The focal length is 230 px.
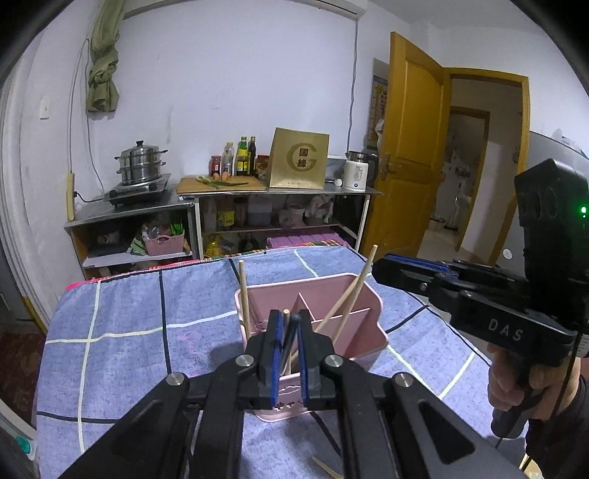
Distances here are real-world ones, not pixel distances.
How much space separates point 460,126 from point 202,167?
3.676m

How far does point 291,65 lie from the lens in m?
1.124

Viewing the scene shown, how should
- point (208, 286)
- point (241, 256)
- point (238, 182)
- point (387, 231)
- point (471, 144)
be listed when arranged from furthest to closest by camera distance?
point (471, 144), point (387, 231), point (238, 182), point (241, 256), point (208, 286)

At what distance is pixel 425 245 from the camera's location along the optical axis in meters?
2.509

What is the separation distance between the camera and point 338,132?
1.498m

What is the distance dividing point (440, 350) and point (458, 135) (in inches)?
154.34

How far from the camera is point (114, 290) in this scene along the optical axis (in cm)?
35.7

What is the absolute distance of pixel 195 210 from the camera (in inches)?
39.70

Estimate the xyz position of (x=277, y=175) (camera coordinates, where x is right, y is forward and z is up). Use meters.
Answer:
(-0.077, 1.098, 0.420)

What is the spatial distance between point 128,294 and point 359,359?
0.424 meters

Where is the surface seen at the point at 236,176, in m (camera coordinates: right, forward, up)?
(-0.336, 1.270, 0.489)

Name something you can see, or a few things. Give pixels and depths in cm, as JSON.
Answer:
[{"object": "black chopstick", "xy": [292, 330], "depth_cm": 10.6}, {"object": "kettle", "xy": [355, 176], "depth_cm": 123.1}, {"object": "yellow door", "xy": [405, 155], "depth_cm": 136.3}, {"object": "steamer pot", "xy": [140, 162], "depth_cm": 87.5}, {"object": "blue checked cloth", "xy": [129, 324], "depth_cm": 30.7}, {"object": "pink divided utensil holder", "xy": [368, 328], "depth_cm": 24.4}]

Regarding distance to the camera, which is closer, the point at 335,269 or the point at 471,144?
the point at 335,269

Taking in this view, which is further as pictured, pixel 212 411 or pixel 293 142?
pixel 293 142

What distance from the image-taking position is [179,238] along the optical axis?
1026mm

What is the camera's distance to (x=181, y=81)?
95.4cm

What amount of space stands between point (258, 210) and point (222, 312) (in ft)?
3.775

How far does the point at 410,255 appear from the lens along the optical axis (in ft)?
6.511
